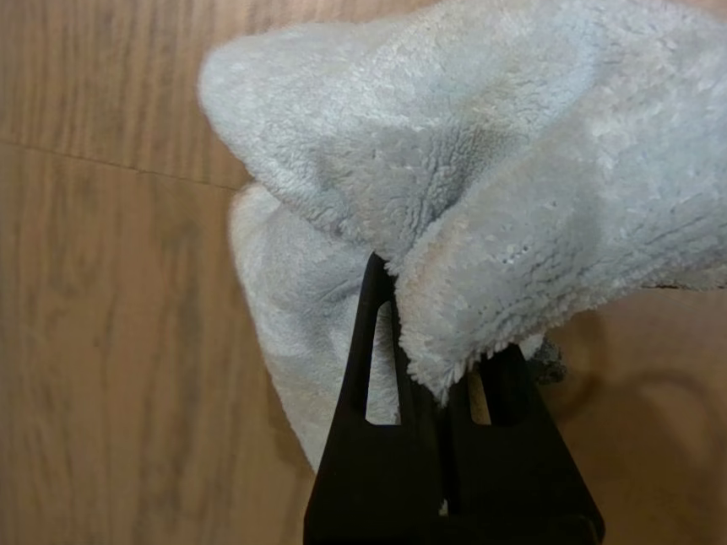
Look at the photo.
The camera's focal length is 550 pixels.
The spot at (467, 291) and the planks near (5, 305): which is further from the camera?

The more distant is the planks near (5, 305).

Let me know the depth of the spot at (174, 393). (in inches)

Close to 9.6in.

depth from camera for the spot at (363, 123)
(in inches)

4.1in, roughly.

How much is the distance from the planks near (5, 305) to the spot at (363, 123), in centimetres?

My estimate is 22.8cm.

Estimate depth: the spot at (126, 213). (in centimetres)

The spot at (126, 213) sits about 22.8cm away.

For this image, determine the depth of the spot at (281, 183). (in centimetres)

Roughly 11.9cm from the viewpoint.

